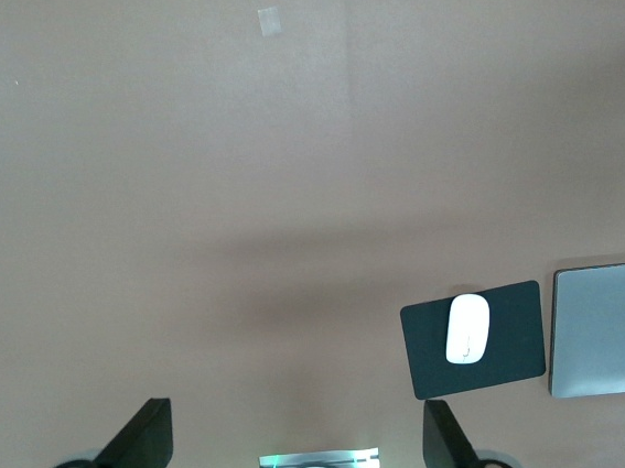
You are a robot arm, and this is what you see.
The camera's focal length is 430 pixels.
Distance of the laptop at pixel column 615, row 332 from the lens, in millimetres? Measured from the camera, the laptop at pixel column 615, row 332 is 614 millimeters away.
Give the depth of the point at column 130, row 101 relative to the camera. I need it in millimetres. The point at column 130, row 101 has a depth from the camera of 559 millimeters.
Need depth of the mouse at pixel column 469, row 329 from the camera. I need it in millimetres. The z-distance from the camera to the mouse at pixel column 469, row 329 is 608 millimeters.
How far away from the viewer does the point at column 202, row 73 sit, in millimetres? The distance between the camera and the point at column 202, row 73 comes out to 549 millimeters.
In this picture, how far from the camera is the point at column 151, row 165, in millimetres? The point at column 151, row 165 has a depth from the camera of 577 millimeters.
